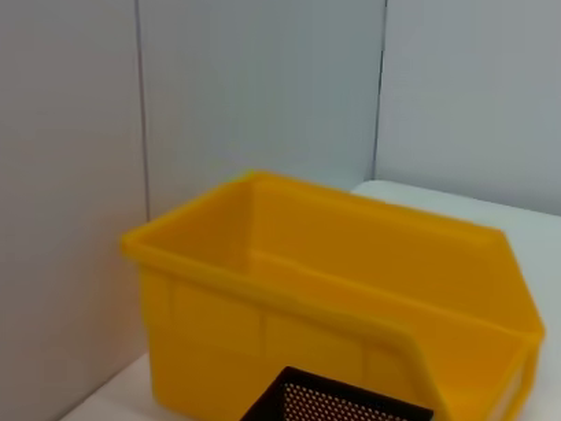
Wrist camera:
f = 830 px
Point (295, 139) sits 72.5 cm from the camera.
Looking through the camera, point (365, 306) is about 55.0 cm away.
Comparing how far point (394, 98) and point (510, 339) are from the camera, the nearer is point (510, 339).
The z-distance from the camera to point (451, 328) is 52.6 cm.
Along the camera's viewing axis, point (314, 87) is 73.6 cm out.
